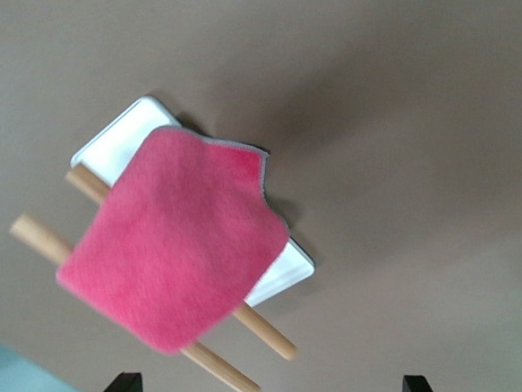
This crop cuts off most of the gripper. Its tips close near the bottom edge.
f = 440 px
In this camera frame, the fingers aim at the white tray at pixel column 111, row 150 once they move up.
The forward offset of the white tray from the gripper's fingertips along the gripper's axis is 24 cm.
The horizontal offset in the image from the tool tip to the white tray is 16 cm left.
